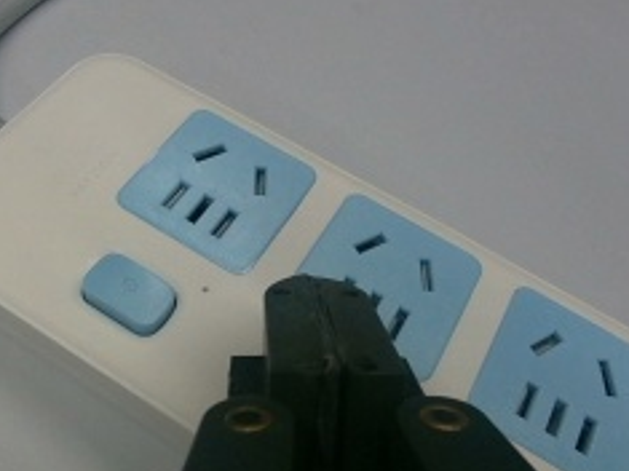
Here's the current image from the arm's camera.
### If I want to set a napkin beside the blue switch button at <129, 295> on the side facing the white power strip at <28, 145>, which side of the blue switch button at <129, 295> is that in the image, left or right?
Left

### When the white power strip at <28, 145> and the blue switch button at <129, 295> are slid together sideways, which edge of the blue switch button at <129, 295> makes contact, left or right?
Left

